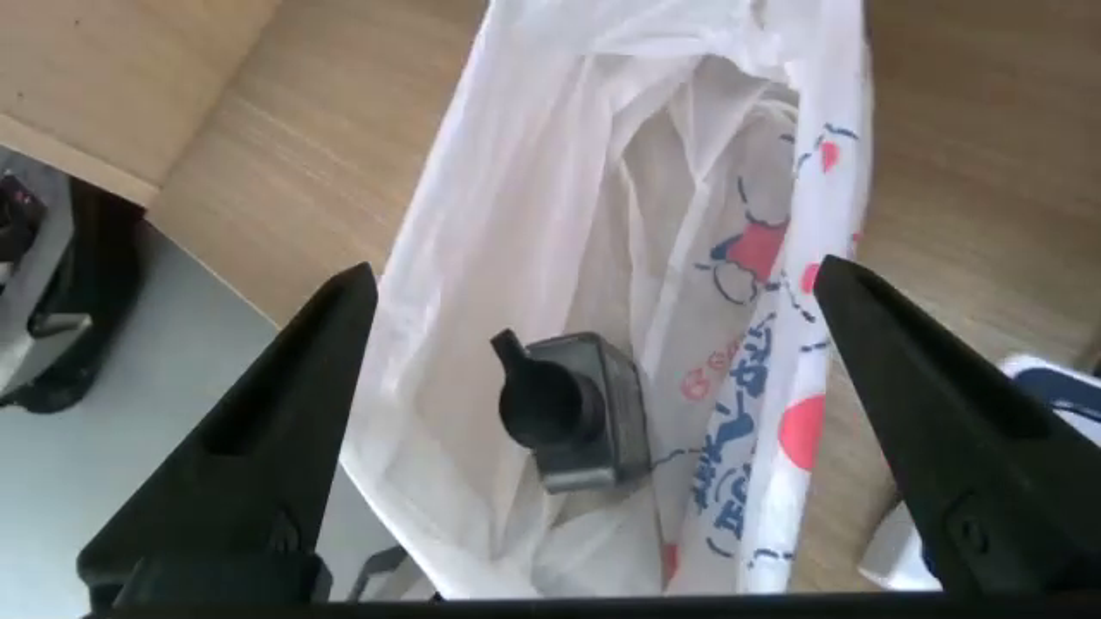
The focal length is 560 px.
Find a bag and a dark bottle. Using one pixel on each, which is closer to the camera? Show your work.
Bag: at (640, 198), depth ≈ 32.4 cm
Dark bottle: at (572, 392), depth ≈ 19.3 cm
Comparison: 19.3 < 32.4
Answer: dark bottle
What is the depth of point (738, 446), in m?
0.250
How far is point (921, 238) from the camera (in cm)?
28.8
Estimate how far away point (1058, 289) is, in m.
0.263
